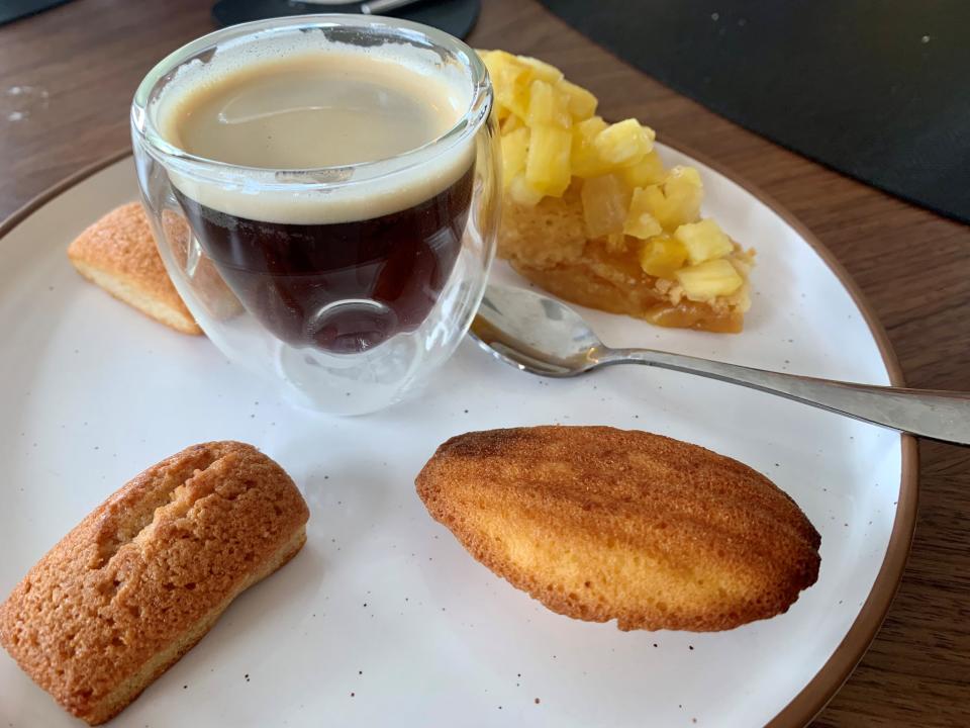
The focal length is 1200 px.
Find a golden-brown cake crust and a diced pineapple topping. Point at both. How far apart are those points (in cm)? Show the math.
Golden-brown cake crust: at (622, 524), depth ≈ 20.3 cm
Diced pineapple topping: at (609, 180), depth ≈ 27.3 cm
Offset across the image ≈ 6.9 cm
Depth offset = 27.3 - 20.3 = 7.0 cm
Distance = √(offset across the image² + depth offset²) = √(6.9² + 7.0²) = 9.8 cm
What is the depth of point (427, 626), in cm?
21.0
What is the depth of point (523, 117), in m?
0.276
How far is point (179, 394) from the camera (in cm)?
24.7
